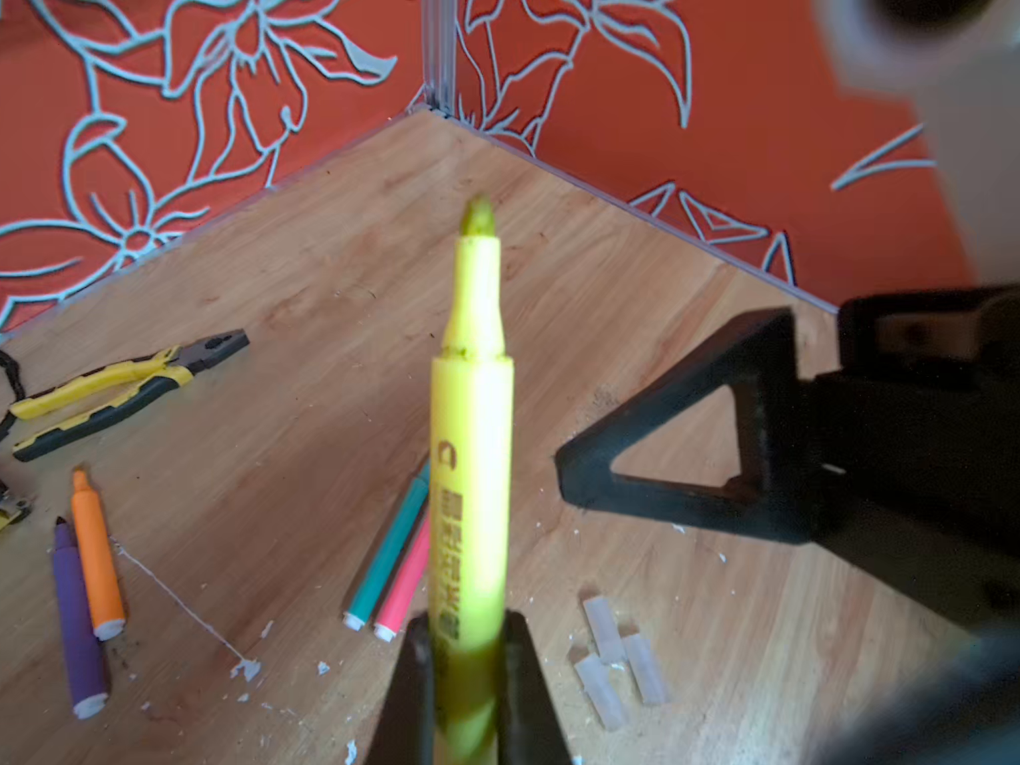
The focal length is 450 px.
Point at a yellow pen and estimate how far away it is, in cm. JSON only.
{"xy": [472, 370], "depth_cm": 7.3}
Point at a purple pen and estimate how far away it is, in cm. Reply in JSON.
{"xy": [86, 672], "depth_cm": 25.8}
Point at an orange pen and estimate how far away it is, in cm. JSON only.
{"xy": [86, 506], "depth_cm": 30.9}
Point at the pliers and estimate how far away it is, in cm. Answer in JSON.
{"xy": [157, 373], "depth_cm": 36.2}
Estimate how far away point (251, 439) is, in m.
0.353
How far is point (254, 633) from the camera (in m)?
0.282
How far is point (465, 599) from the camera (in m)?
0.080
